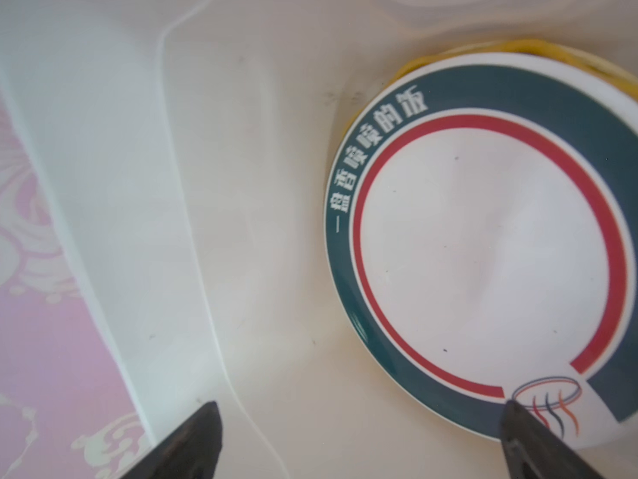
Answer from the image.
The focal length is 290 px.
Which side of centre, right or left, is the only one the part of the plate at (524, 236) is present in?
right

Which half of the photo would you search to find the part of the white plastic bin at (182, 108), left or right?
left

